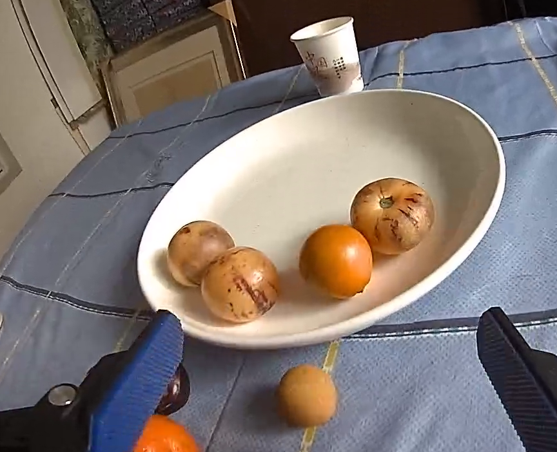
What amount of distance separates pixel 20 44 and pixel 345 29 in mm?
1425

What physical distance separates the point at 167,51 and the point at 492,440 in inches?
58.78

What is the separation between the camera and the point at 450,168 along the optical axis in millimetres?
250

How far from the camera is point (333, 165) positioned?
32.0 centimetres

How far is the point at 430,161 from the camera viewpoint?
0.269 metres

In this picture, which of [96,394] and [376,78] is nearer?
[96,394]

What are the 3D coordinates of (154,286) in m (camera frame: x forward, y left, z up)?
(0.245, 0.080, -0.039)

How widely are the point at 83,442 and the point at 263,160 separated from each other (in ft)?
1.019

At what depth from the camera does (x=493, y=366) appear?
89mm

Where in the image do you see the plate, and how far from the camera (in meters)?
(458,125), 0.256 meters

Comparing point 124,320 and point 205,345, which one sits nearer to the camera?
point 205,345

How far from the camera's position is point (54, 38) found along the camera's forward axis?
1292mm

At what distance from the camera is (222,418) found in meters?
0.190

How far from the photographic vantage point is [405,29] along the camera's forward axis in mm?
1065

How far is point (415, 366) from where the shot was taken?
17.1cm

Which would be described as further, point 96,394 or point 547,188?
point 547,188

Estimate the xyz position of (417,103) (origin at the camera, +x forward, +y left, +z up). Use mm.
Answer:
(296, -111, 99)

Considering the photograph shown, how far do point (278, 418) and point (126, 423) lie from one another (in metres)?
0.118
